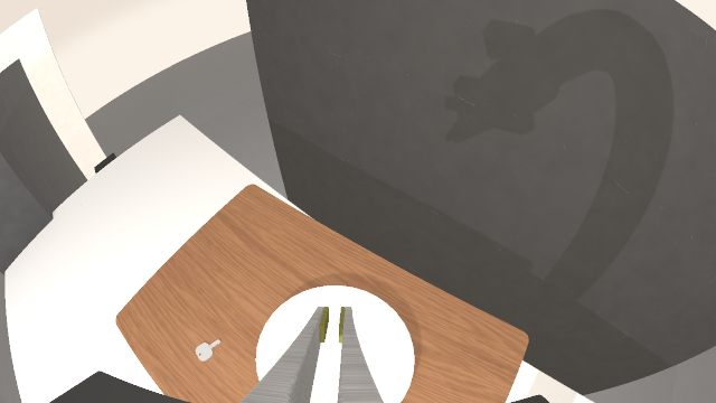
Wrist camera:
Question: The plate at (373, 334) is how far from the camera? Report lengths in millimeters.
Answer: It's roughly 398 mm from the lens.

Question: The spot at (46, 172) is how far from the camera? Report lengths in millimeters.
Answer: It's roughly 603 mm from the lens.

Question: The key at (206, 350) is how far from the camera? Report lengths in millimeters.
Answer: It's roughly 368 mm from the lens.

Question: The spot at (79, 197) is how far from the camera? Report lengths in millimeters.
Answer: It's roughly 575 mm from the lens.

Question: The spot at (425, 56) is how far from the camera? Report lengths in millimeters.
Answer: It's roughly 548 mm from the lens.

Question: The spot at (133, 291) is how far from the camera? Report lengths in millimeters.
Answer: It's roughly 422 mm from the lens.

